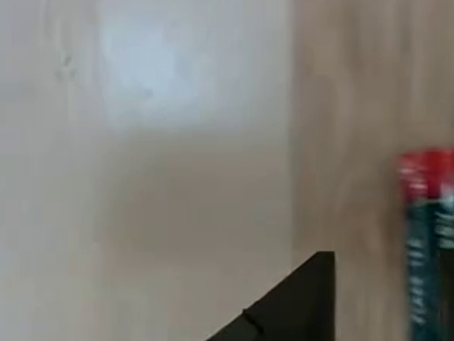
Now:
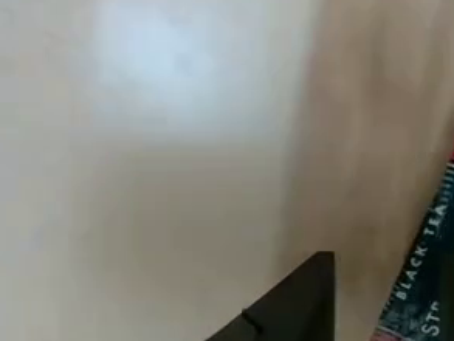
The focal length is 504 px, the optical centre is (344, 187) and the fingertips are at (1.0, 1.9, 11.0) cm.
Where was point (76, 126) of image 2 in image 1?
[92, 132]
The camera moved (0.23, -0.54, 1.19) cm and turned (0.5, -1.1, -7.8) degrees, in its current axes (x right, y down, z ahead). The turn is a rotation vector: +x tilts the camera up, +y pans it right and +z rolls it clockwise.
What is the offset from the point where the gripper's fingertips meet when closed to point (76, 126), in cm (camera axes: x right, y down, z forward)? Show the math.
In image 1: (92, 132)
Lens distortion: small
Corrected for the turn = (92, 132) rotated by (-0.5, 1.1, 7.8) degrees = (114, 104)
Parallax in x = 114 - 76 = 38 px
Pixels from centre = 114 - 344 = -230 px
Depth = (focal length × move right - pixels from centre × move ahead) / parallax = (504 × 0.23 - (-230) × 1.19) / 38 = (115.92 - (-273.7)) / 38 = 389.62 / 38 = 10.3 cm
Right of the camera = (x - centre x) × depth / focal length = (76 - 344) × 10.3 / 504 = -5.5 cm
Down from the camera = (y - centre y) × depth / focal length = (126 - 187) × 10.3 / 504 = -1.2 cm
From the fingertips = (right, down, depth) - fingertips = (-5.5, -1.2, 10.3) - (1.0, 1.9, 11.0) = (-6.5, -3.1, -0.7) cm
If I closed now, would that point be between the fingertips? no
